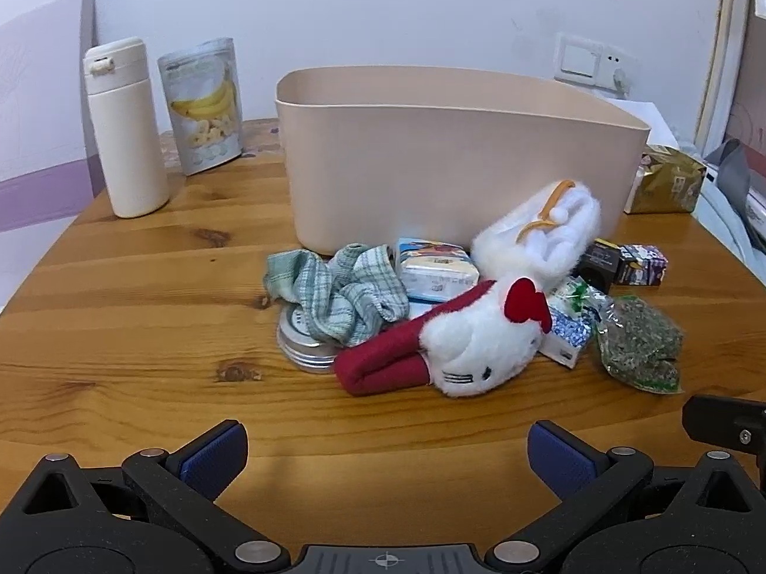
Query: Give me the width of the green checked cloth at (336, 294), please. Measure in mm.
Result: 62
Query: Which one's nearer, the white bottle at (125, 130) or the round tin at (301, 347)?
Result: round tin
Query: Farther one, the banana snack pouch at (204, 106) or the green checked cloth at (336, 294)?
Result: banana snack pouch
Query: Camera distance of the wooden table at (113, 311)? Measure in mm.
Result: 271
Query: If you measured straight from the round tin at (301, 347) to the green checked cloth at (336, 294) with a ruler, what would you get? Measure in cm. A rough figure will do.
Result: 3
